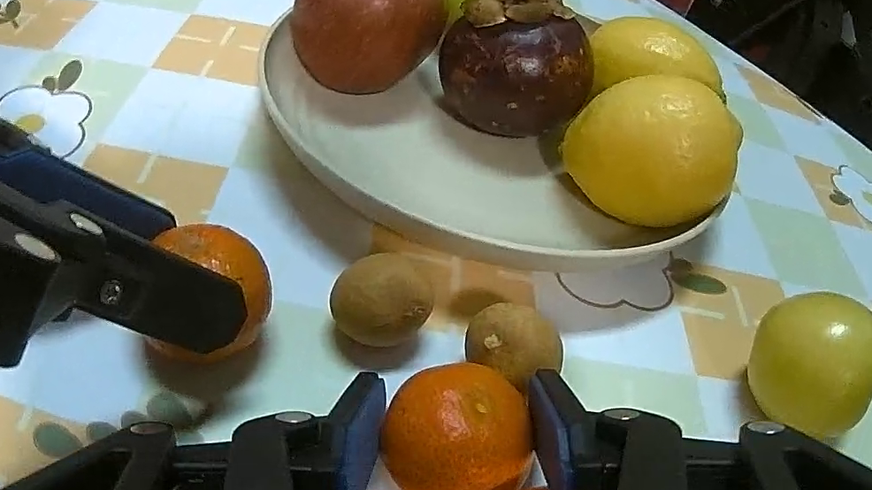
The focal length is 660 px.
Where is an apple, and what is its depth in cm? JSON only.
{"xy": [370, 11], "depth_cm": 23.0}
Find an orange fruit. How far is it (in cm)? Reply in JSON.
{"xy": [458, 442], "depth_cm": 12.6}
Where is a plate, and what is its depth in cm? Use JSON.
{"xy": [458, 190], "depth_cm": 23.3}
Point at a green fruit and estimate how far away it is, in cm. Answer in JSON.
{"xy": [817, 350], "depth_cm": 16.7}
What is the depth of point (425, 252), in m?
0.21
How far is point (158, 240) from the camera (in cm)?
15.2
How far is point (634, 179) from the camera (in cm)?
21.3
